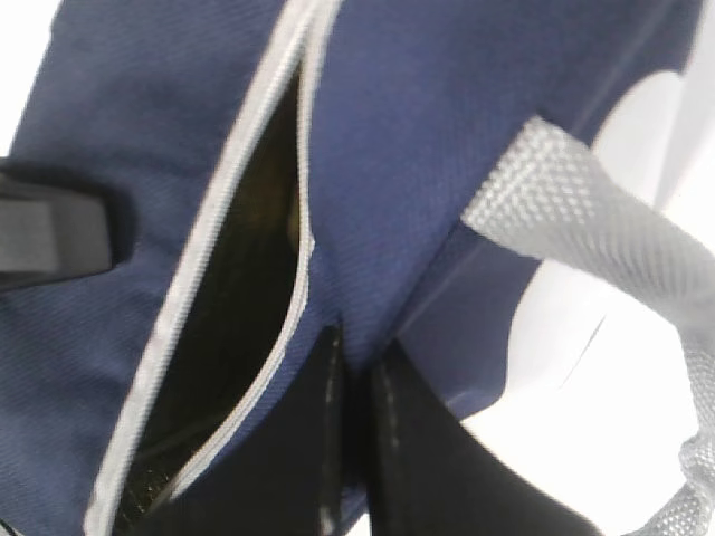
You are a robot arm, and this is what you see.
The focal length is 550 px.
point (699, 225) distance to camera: 300 mm
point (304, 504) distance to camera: 60 mm
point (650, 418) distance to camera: 305 mm
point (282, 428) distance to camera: 79 mm
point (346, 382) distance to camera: 100 mm
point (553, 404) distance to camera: 328 mm
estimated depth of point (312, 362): 98 mm
